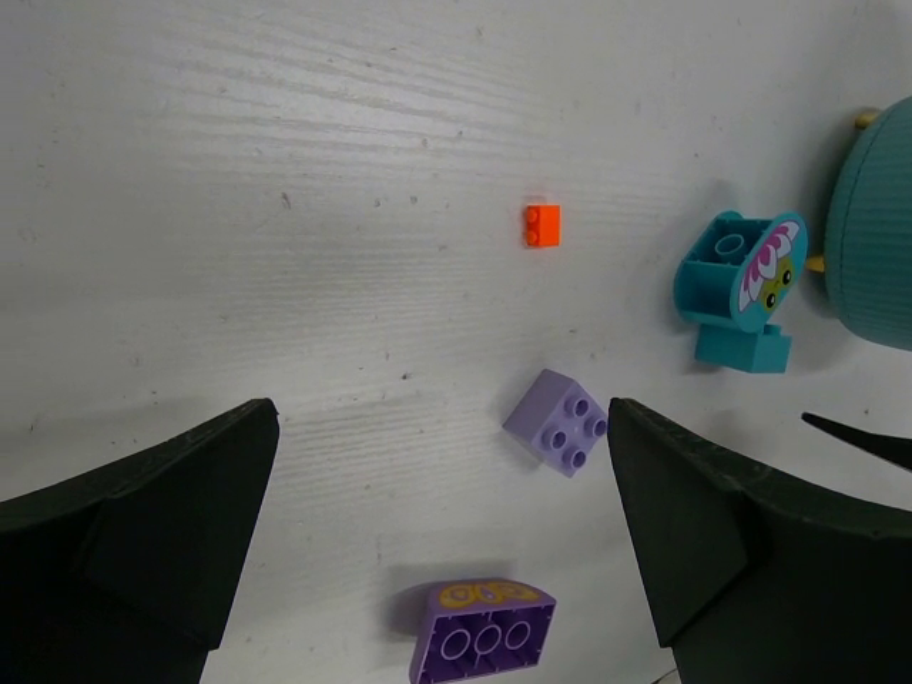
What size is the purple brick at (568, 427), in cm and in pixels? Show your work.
Actual span: about 3.6 cm
Edges: (524, 395), (593, 446)
Apparent span = sqrt((593 - 524)^2 + (446 - 395)^2) = 86 px
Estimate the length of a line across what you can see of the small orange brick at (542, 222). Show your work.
Actual span: about 1.6 cm
Edges: (542, 205), (542, 247)
Apparent span = 247 - 205 = 42 px
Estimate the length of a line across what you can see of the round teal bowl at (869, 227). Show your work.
Actual span: about 11.5 cm
Edges: (867, 130), (867, 338)
Apparent span = 338 - 130 = 208 px
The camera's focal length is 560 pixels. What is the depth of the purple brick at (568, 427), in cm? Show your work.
Distance = focal length * actual span / apparent span = 560 * 3.6 / 86 = 23.4 cm
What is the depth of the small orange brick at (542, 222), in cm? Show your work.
Distance = focal length * actual span / apparent span = 560 * 1.6 / 42 = 21.3 cm
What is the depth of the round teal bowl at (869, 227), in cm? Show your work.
Distance = focal length * actual span / apparent span = 560 * 11.5 / 208 = 31.0 cm
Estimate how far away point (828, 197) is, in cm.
32.7
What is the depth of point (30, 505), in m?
0.080
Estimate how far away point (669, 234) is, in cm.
26.1
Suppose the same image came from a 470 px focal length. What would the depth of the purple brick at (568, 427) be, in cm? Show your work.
Distance = focal length * actual span / apparent span = 470 * 3.6 / 86 = 19.7 cm
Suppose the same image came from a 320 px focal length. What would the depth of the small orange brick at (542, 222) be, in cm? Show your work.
Distance = focal length * actual span / apparent span = 320 * 1.6 / 42 = 12.2 cm
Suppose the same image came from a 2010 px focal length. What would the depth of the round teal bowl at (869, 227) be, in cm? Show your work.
Distance = focal length * actual span / apparent span = 2010 * 11.5 / 208 = 111.1 cm
